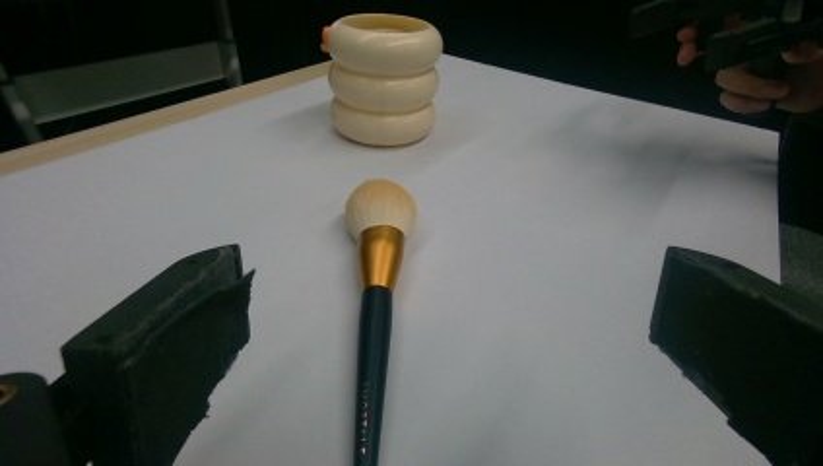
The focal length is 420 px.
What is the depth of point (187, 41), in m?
1.690
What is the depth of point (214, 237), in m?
0.279
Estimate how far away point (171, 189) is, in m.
0.321
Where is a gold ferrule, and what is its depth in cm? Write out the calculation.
Pixel: (381, 237)
Edge pixels: (360, 258), (400, 258)
Apparent size = 400 − 360 = 40 px
Physical size ≈ 2.4 cm
Distance = focal length × physical size ÷ apparent size = 420 × 2.4 ÷ 40 = 25.2 cm
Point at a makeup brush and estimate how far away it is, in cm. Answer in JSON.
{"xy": [381, 208], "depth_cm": 26.7}
